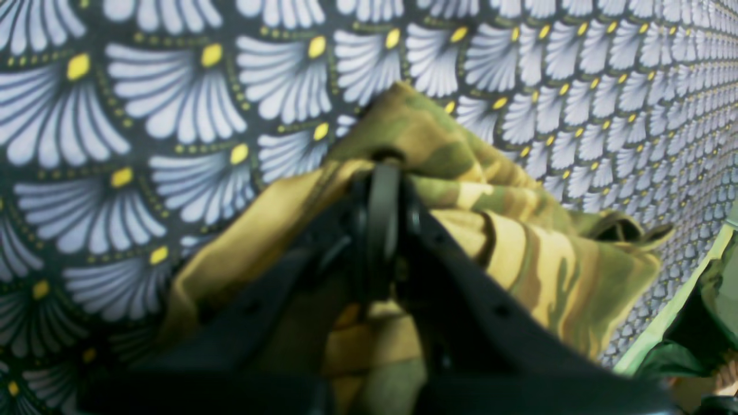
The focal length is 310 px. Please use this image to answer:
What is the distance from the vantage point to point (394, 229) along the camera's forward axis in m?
0.101

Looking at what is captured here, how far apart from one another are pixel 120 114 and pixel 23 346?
74mm

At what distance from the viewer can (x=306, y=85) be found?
10.2 cm

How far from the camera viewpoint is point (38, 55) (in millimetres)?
69

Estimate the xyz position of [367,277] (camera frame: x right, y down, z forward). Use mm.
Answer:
(-3, 22, 104)

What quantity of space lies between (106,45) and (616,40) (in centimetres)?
23.8

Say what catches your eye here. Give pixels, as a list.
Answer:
- T-shirt (519, 248)

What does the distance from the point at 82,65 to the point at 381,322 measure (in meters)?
0.114

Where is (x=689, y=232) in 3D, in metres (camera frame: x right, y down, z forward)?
(0.468, 0.032, 0.459)

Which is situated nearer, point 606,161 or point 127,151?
point 127,151

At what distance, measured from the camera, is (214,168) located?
0.097 m

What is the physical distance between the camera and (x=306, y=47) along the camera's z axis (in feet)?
0.320

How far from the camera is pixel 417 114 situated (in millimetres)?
113

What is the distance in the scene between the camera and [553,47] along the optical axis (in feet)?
0.506

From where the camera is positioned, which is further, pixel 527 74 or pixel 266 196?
pixel 527 74

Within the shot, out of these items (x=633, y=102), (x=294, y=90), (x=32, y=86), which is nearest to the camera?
(x=32, y=86)

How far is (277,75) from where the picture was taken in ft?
0.315

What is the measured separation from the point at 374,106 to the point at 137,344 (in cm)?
11.6
